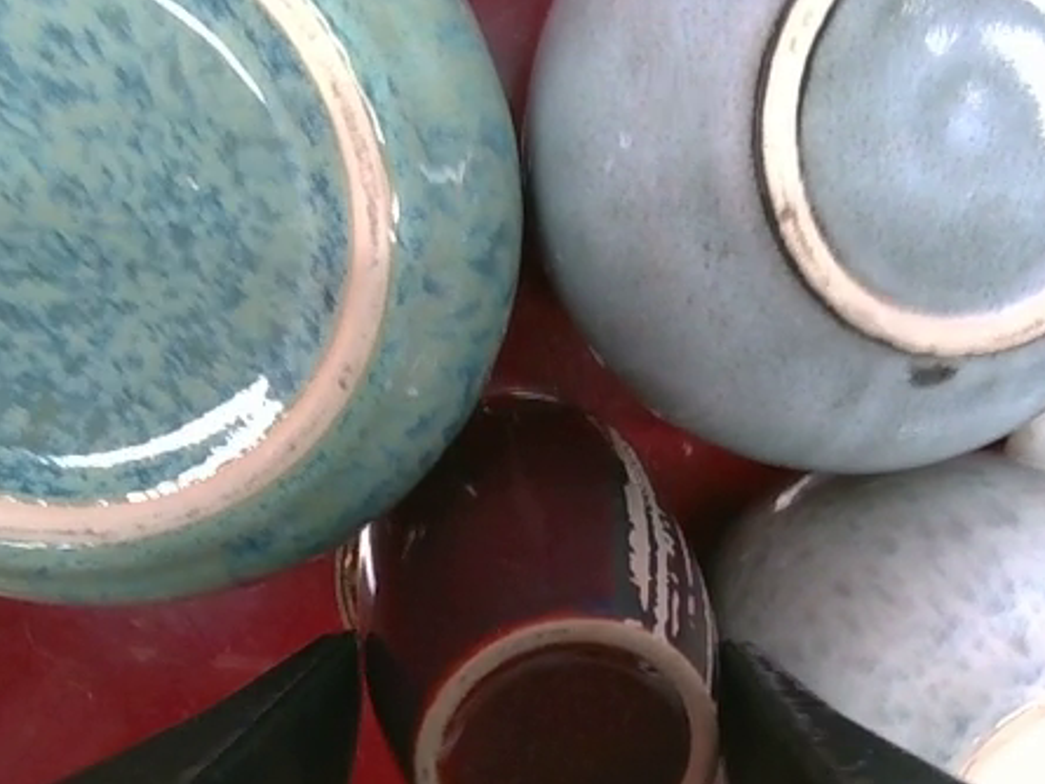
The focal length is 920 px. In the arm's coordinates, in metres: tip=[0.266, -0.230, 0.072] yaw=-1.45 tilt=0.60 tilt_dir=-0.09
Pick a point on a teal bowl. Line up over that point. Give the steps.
Teal bowl: at (174, 198)
Going straight down, the gripper lands at: (537, 660)
Error right in the picture ≈ -0.040 m
Error up in the picture ≈ 0.068 m
Picture right, in the arm's axes = (cos(yaw), sin(yaw)) = (cos(-1.45), sin(-1.45)) = (0.121, -0.993)
Picture up, in the arm's axes = (-sin(yaw), cos(yaw)) = (0.993, 0.121)
Move = error right × picture right + error up × picture up = -0.040 × (0.121, -0.993) + 0.068 × (0.993, 0.121) = (0.063, 0.048) m
Target = tip + move = (0.266, -0.230) + (0.063, 0.048) = (0.329, -0.182) m
Length of the move = √(0.063² + 0.048²) = 0.079 m
Already lined up (within 0.02 m)? 0.079 ≥ 0.02, so no
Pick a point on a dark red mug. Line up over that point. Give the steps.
Dark red mug: at (529, 602)
Going straight down, the gripper lands at: (537, 660)
Error right in the picture ≈ -0.004 m
Error up in the picture ≈ 0.024 m
Picture right, in the arm's axes = (cos(yaw), sin(yaw)) = (cos(-1.45), sin(-1.45)) = (0.121, -0.993)
Picture up, in the arm's axes = (-sin(yaw), cos(yaw)) = (0.993, 0.121)
Move = error right × picture right + error up × picture up = -0.004 × (0.121, -0.993) + 0.024 × (0.993, 0.121) = (0.023, 0.007) m
Target = tip + move = (0.266, -0.230) + (0.023, 0.007) = (0.289, -0.223) m
Length of the move = √(0.023² + 0.007²) = 0.024 m
Already lined up (within 0.02 m)? 0.024 ≥ 0.02, so no
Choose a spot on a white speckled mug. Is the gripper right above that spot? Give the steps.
White speckled mug: at (1039, 632)
Going straight down, the gripper lands at: (537, 660)
Error right in the picture ≈ 0.073 m
Error up in the picture ≈ 0.010 m
Picture right, in the arm's axes = (cos(yaw), sin(yaw)) = (cos(-1.45), sin(-1.45)) = (0.121, -0.993)
Picture up, in the arm's axes = (-sin(yaw), cos(yaw)) = (0.993, 0.121)
Move = error right × picture right + error up × picture up = 0.073 × (0.121, -0.993) + 0.010 × (0.993, 0.121) = (0.019, -0.071) m
Target = tip + move = (0.266, -0.230) + (0.019, -0.071) = (0.285, -0.301) m
Length of the move = √(0.019² + (-0.071)²) = 0.073 m
Lined up (within 0.02 m)? 0.073 ≥ 0.02, so no
